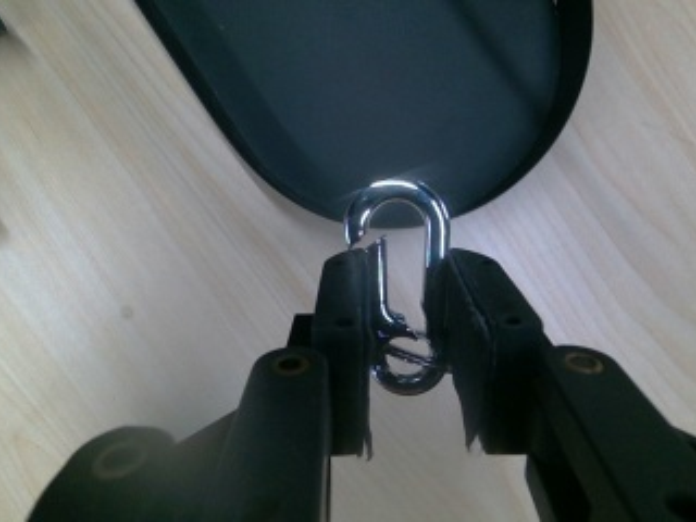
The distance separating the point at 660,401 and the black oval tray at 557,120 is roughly 14 cm.
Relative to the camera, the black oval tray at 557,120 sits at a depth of 19 cm.
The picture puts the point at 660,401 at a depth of 22 cm.
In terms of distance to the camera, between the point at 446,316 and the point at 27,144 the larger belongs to the point at 27,144.
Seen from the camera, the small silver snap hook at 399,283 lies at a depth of 22 cm.
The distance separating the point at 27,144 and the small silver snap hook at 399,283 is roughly 18 cm.
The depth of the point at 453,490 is 22 cm.
